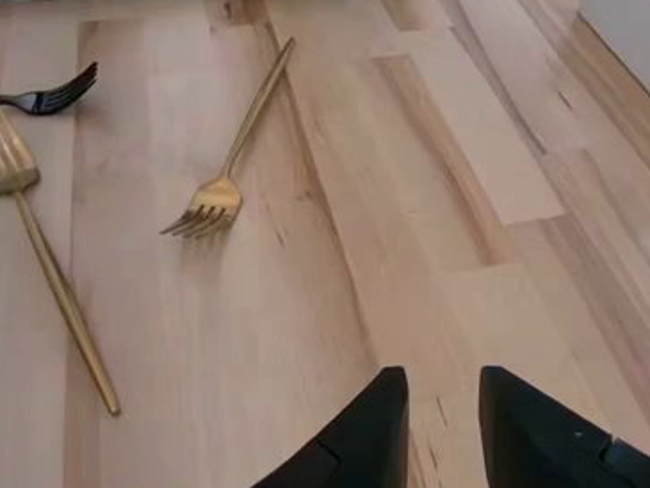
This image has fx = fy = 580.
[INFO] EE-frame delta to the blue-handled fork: 23.6 centimeters left, 3.7 centimeters up, 28.1 centimeters forward
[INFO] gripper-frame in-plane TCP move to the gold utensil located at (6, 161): 23.3 centimeters left, 0.9 centimeters up
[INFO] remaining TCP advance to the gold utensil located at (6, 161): 23.3 centimeters
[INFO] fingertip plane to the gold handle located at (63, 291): 16.5 centimeters
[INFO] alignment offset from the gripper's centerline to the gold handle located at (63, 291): 17.4 centimeters left, 4.4 centimeters down
